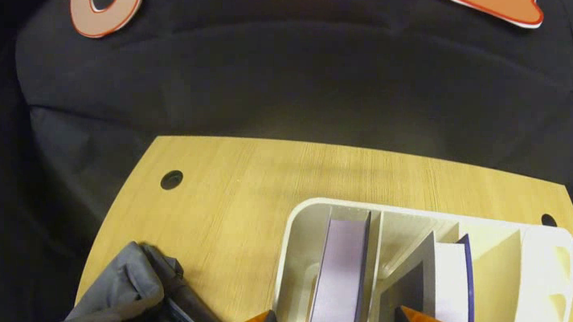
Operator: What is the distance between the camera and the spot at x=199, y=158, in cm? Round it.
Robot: 57 cm.
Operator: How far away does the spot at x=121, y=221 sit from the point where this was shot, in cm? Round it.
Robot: 48 cm.
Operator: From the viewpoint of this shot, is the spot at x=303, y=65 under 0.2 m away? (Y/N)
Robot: N.
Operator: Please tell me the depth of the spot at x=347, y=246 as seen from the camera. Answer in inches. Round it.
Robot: 6 in.
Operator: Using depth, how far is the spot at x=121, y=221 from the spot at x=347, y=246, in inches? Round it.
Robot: 21 in.
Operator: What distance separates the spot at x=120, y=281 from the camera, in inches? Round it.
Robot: 12 in.
